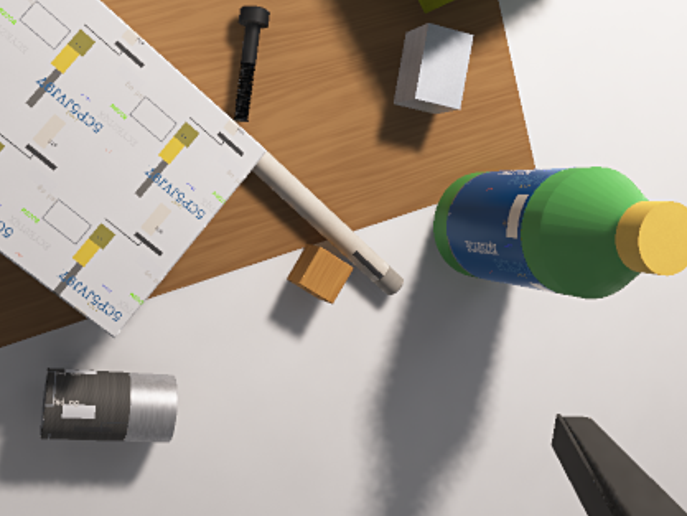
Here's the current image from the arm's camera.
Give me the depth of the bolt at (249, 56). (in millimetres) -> Close to 385 mm.
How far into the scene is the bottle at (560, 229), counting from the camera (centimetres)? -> About 34.7 cm.
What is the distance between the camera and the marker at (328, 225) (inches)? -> Its depth is about 16.0 in.
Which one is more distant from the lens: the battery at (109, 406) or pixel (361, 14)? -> Pixel (361, 14) is deeper.
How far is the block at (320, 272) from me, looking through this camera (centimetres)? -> Depth: 39.7 cm.
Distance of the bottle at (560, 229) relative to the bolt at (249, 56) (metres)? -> Around 0.171 m, point to point.
